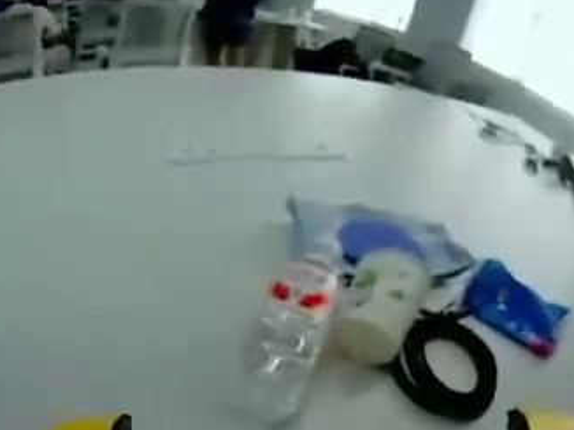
The real width of the white container at column 390, row 286 is roughly 0.058m.
Judging from the image, the white container at column 390, row 286 is about 0.102m long.
Measured in 3D, the distance from the blue lid at column 364, row 237 to the white container at column 390, row 286 is 0.136m.
